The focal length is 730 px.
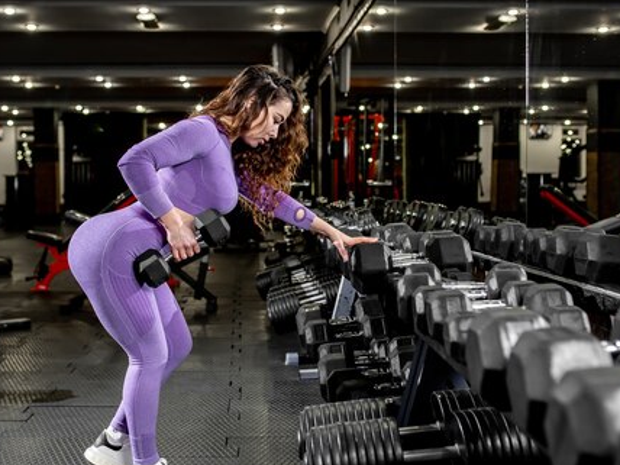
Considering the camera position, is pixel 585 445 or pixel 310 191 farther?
pixel 310 191

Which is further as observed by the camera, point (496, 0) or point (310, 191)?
point (310, 191)

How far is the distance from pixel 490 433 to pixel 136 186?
986 mm

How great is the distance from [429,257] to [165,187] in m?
0.80

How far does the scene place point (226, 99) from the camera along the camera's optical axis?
2.01 meters

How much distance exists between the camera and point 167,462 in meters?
2.18

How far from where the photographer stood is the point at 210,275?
7187 millimetres

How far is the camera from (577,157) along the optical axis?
24.4 ft

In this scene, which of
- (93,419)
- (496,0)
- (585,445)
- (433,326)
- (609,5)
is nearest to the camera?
(585,445)

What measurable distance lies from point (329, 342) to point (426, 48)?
7.89 metres

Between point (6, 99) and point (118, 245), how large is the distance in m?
14.1

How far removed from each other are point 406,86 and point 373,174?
4.43 meters

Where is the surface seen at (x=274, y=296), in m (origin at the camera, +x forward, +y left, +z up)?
(4.05, 0.20, -0.35)

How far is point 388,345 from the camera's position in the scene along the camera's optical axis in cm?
236

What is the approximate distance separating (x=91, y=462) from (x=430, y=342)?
1179mm

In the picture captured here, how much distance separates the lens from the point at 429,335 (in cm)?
140

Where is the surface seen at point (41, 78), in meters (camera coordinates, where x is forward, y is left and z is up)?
(11.64, 4.41, 2.52)

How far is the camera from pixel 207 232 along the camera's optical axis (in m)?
1.94

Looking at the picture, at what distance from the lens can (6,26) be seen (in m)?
8.03

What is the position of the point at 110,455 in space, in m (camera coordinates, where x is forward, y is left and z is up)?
(2.01, 0.55, -0.62)

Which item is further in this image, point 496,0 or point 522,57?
point 496,0

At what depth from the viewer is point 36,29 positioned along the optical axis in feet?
26.6

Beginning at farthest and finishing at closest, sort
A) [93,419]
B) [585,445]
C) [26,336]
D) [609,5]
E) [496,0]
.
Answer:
[496,0] > [609,5] > [26,336] > [93,419] > [585,445]
